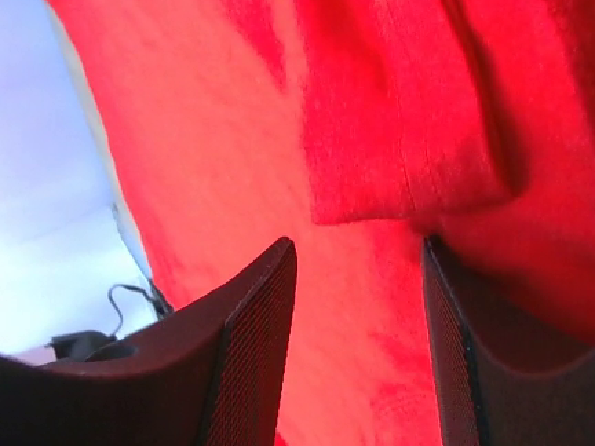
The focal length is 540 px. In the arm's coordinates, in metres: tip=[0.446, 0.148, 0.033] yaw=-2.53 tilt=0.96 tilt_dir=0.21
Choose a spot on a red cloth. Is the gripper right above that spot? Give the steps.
Red cloth: pixel (345, 44)
Where the gripper would land: (403, 226)
Error right in the image: about -0.003 m
Error up in the image: about 0.056 m
Image right, in the arm's axes = (cos(yaw), sin(yaw)) = (cos(-2.53), sin(-2.53)) = (-0.819, -0.574)
Image up, in the arm's axes = (-sin(yaw), cos(yaw)) = (0.574, -0.819)
Move = error right * image right + error up * image up = -0.003 * (-0.819, -0.574) + 0.056 * (0.574, -0.819) = (0.035, -0.044) m
Target = tip + move = (0.446, 0.148) + (0.035, -0.044) = (0.481, 0.104) m
Length of the move = sqrt(0.035^2 + (-0.044)^2) = 0.056 m
Lined up (within 0.02 m)? 0.056 >= 0.02, so no
